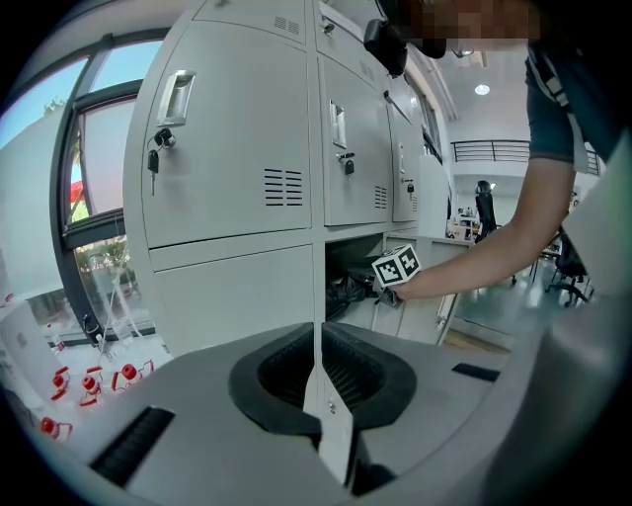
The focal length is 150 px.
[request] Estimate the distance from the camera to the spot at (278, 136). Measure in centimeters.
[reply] About 21.0cm.
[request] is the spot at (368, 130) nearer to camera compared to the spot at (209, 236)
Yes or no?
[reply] No.
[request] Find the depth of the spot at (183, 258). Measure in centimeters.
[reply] About 16.5cm.
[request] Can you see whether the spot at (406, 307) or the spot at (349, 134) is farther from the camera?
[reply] The spot at (406, 307).
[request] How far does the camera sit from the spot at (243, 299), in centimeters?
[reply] About 22.6cm.
